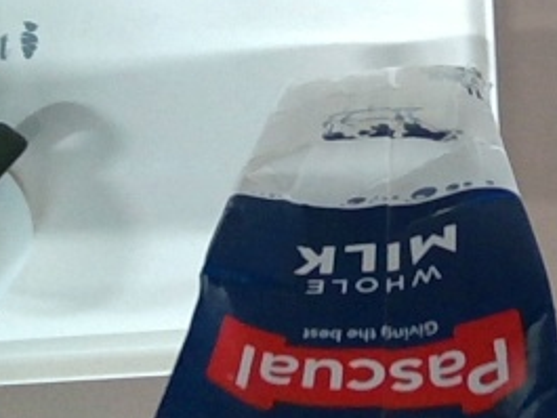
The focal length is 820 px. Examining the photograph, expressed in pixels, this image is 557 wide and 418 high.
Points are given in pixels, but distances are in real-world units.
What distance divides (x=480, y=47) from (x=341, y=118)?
13.9 cm

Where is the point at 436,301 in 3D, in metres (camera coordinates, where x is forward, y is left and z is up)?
(0.135, -0.026, -0.015)

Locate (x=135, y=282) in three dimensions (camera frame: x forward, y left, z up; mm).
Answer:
(418, 66, -34)

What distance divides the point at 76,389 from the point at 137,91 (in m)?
0.183

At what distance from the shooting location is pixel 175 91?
360mm

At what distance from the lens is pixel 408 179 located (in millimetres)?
175

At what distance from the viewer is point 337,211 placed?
166 mm

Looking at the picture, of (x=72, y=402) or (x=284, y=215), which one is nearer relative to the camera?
(x=284, y=215)

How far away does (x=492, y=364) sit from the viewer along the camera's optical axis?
0.122 meters

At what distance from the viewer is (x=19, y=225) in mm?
388

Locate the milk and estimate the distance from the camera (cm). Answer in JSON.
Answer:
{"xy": [377, 320], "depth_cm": 13.3}

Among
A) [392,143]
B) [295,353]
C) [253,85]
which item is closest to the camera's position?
[295,353]

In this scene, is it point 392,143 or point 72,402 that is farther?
point 72,402

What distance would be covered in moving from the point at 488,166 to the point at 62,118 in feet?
0.805

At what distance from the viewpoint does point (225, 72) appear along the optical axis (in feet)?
1.153

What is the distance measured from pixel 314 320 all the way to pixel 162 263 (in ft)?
0.917

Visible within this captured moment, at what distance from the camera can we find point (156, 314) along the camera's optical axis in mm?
426

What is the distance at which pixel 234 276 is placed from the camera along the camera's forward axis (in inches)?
5.91
